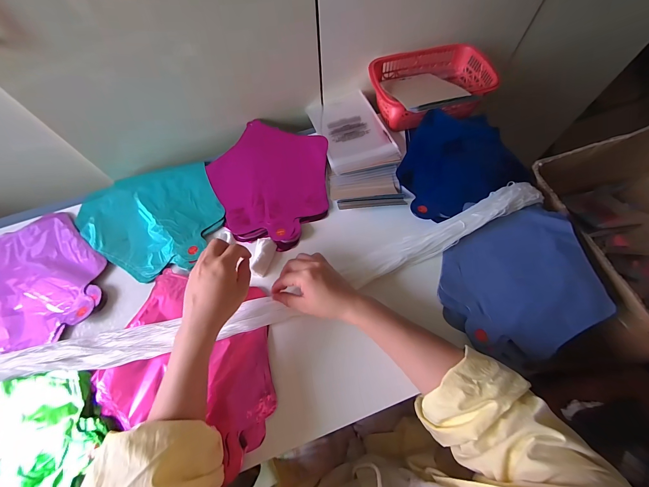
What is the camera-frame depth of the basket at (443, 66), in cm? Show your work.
Edge pixels: (375, 98), (496, 71)
Real span parallel to the image plane ~ 23.4 cm
Apparent span = sqrt((496 - 375)**2 + (98 - 71)**2) = 124 px
Focal length ~ 270 px
Distance = focal length * real span / apparent span = 270 * 23.4 / 124 = 51.0 cm
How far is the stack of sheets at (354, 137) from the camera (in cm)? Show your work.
Edge pixels: (343, 95), (370, 168)
Real span parallel to the image plane ~ 14.7 cm
Apparent span = sqrt((370 - 343)**2 + (168 - 95)**2) = 78 px
Distance = focal length * real span / apparent span = 270 * 14.7 / 78 = 50.9 cm
